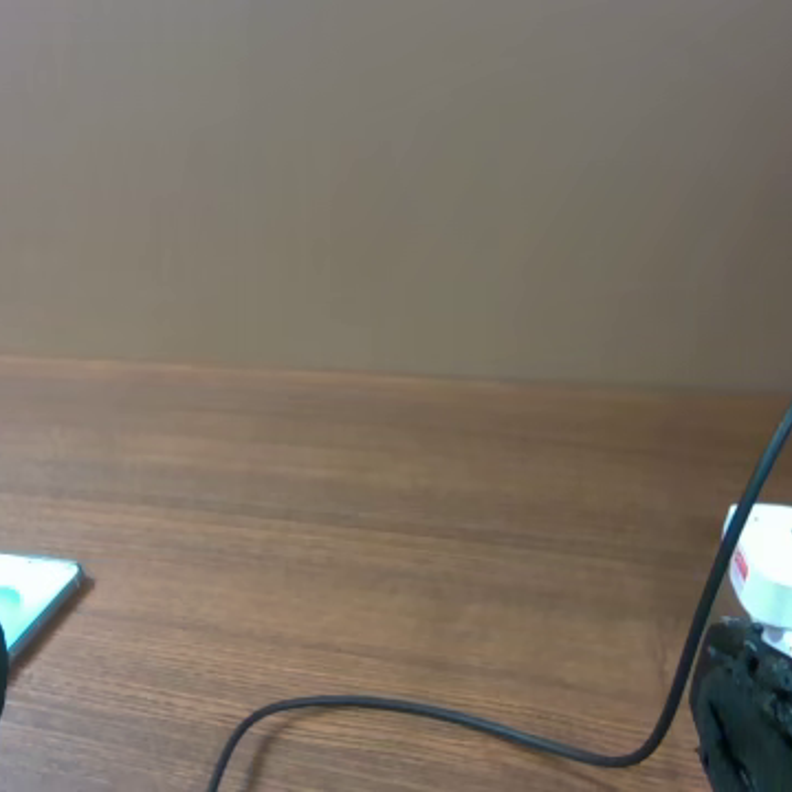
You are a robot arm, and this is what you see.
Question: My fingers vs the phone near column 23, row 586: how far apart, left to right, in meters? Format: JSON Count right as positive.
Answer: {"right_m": -0.180}

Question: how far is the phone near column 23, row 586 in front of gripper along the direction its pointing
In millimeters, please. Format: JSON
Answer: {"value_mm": 235}

